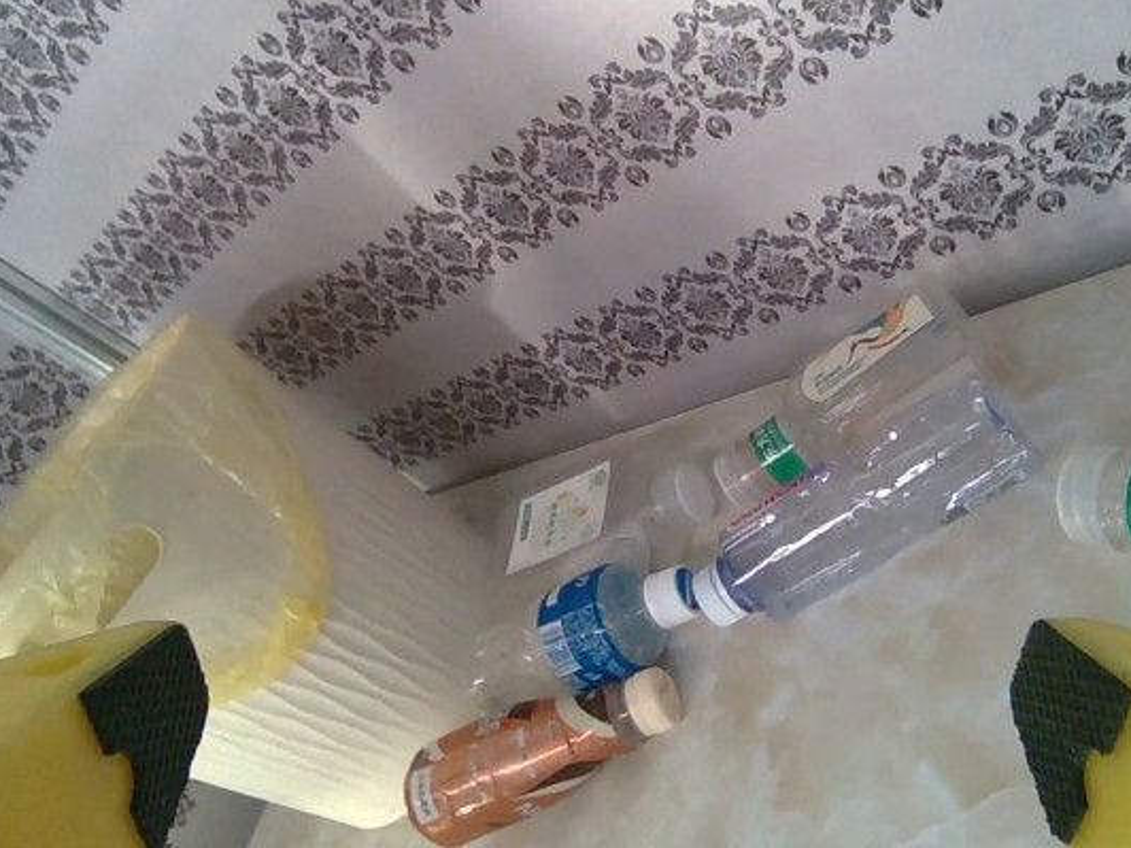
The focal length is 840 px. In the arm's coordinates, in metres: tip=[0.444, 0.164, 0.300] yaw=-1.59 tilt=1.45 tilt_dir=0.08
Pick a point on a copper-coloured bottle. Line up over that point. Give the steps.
Copper-coloured bottle: pixel (509, 761)
Going straight down, the gripper lands: below the picture
Error right in the picture ≈ -0.280 m
Error up in the picture ≈ 0.186 m
Picture right, in the arm's axes = (cos(yaw), sin(yaw)) = (cos(-1.59), sin(-1.59)) = (-0.019, -1.000)
Picture up, in the arm's axes = (-sin(yaw), cos(yaw)) = (1.000, -0.019)
Move = error right · picture right + error up · picture up = -0.280 · (-0.019, -1.000) + 0.186 · (1.000, -0.019) = (0.191, 0.276) m
Target = tip + move = (0.444, 0.164) + (0.191, 0.276) = (0.635, 0.440) m
Distance to move = √(0.191² + 0.276²) = 0.336 m
Lined up to begin with (within 0.02 m)? 0.336 ≥ 0.02, so no
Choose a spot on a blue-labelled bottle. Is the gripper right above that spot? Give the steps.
Blue-labelled bottle: pixel (598, 619)
Going straight down, the gripper lands: below the picture
Error right in the picture ≈ -0.206 m
Error up in the picture ≈ 0.234 m
Picture right, in the arm's axes = (cos(yaw), sin(yaw)) = (cos(-1.59), sin(-1.59)) = (-0.019, -1.000)
Picture up, in the arm's axes = (-sin(yaw), cos(yaw)) = (1.000, -0.019)
Move = error right · picture right + error up · picture up = -0.206 · (-0.019, -1.000) + 0.234 · (1.000, -0.019) = (0.238, 0.202) m
Target = tip + move = (0.444, 0.164) + (0.238, 0.202) = (0.682, 0.366) m
Distance to move = √(0.238² + 0.202²) = 0.312 m
Lined up (within 0.02 m)? 0.312 ≥ 0.02, so no
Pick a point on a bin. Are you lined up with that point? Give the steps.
Bin: pixel (183, 506)
Going straight down, the gripper lands: below the picture
Error right in the picture ≈ -0.321 m
Error up in the picture ≈ 0.255 m
Picture right, in the arm's axes = (cos(yaw), sin(yaw)) = (cos(-1.59), sin(-1.59)) = (-0.019, -1.000)
Picture up, in the arm's axes = (-sin(yaw), cos(yaw)) = (1.000, -0.019)
Move = error right · picture right + error up · picture up = -0.321 · (-0.019, -1.000) + 0.255 · (1.000, -0.019) = (0.261, 0.316) m
Target = tip + move = (0.444, 0.164) + (0.261, 0.316) = (0.705, 0.480) m
Distance to move = √(0.261² + 0.316²) = 0.410 m
Lined up (within 0.02 m)? 0.410 ≥ 0.02, so no
